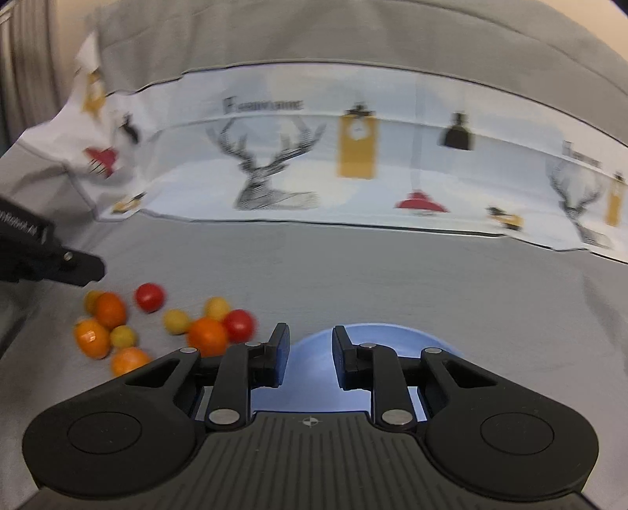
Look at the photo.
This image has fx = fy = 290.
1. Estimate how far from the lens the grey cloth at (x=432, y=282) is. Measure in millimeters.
300 mm.
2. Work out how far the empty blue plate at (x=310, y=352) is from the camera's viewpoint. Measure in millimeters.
221 mm.
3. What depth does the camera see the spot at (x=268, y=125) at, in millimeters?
439 mm.
